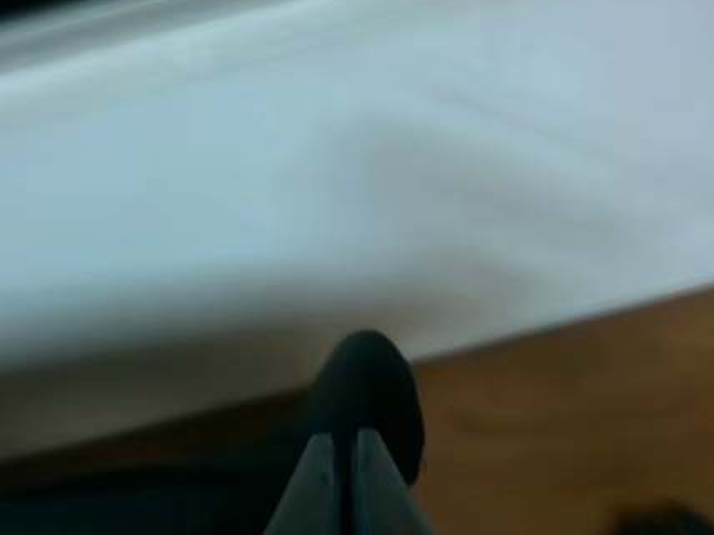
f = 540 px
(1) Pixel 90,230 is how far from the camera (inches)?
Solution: 13.7 inches
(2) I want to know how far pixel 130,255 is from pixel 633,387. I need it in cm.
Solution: 44.6 centimeters
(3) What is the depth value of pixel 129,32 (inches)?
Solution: 10.8 inches
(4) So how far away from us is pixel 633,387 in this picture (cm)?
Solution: 50.0 centimeters
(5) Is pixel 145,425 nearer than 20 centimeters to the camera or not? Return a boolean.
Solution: false
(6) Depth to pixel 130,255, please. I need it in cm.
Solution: 37.2 centimeters
